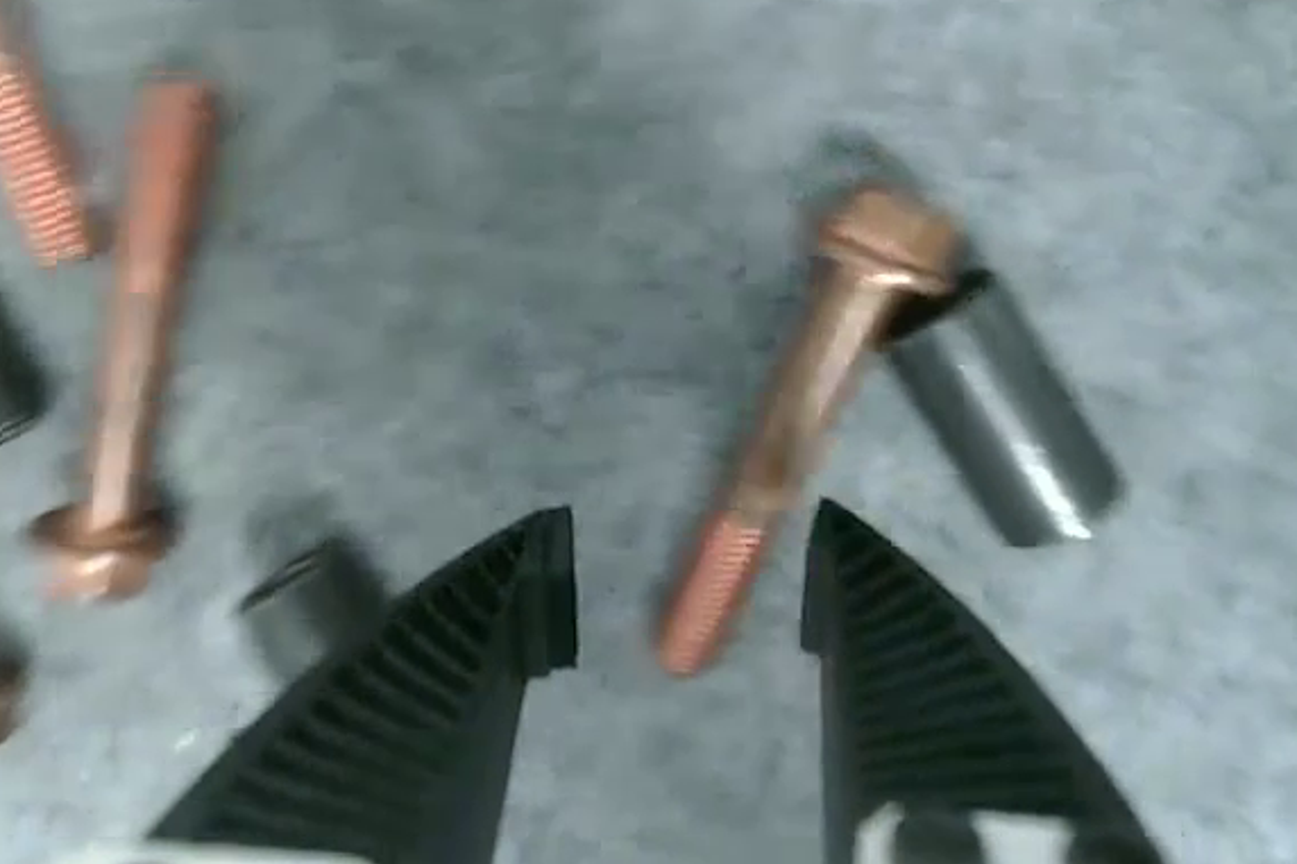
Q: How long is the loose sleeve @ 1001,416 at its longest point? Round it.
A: 0.04 m
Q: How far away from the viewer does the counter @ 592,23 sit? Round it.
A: 0.14 m
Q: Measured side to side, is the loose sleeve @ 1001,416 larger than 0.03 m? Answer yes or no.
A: No
